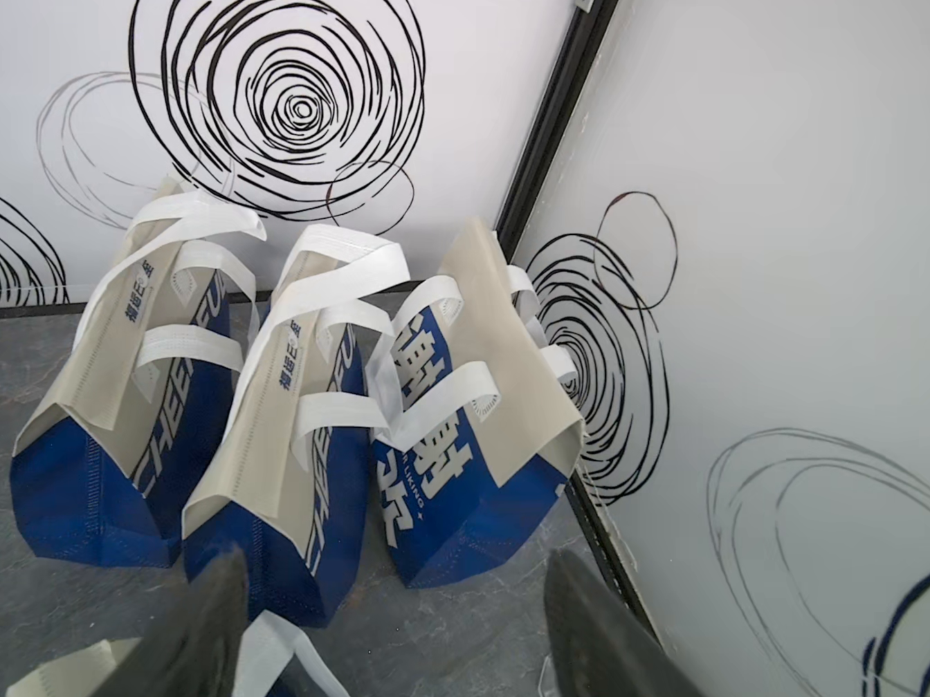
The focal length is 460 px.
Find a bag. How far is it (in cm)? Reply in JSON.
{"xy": [126, 426], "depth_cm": 28.3}
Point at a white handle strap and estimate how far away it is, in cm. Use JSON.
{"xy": [273, 640], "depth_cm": 22.9}
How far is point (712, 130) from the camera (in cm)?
40.2
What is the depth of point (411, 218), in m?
0.676
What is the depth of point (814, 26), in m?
0.324
